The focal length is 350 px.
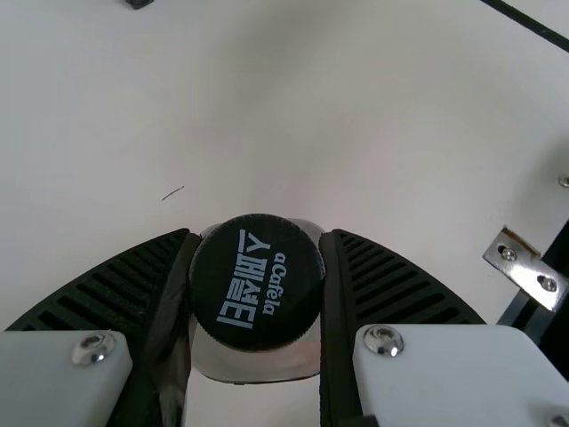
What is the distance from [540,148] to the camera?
1.114 ft

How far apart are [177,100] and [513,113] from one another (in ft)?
1.121

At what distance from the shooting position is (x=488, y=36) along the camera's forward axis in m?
0.383

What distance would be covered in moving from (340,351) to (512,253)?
0.984 ft

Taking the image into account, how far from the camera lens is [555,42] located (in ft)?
1.256

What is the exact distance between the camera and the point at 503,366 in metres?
0.062

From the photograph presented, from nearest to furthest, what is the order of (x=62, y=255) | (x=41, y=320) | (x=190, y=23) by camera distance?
1. (x=41, y=320)
2. (x=62, y=255)
3. (x=190, y=23)

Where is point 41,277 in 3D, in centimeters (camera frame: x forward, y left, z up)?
(28.7, 20.4, -5.8)

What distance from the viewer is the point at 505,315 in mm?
288

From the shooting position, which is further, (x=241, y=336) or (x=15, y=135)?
(x=15, y=135)

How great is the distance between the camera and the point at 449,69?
0.366 meters

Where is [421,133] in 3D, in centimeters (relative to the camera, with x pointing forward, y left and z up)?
(34.1, -13.5, 7.3)

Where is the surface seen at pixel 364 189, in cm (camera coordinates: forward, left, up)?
(32.0, -7.4, 1.8)

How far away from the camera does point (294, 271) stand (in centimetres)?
10.1

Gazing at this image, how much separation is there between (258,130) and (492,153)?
0.755ft

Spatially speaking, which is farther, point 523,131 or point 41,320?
point 523,131

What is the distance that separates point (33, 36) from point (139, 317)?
425 mm

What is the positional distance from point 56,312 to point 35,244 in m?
0.271

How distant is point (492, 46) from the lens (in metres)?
0.378

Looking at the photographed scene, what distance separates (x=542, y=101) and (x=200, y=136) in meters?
0.353

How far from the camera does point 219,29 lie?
0.376 metres

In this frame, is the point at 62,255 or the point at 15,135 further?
the point at 15,135

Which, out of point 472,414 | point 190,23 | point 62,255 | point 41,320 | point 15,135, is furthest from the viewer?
point 190,23
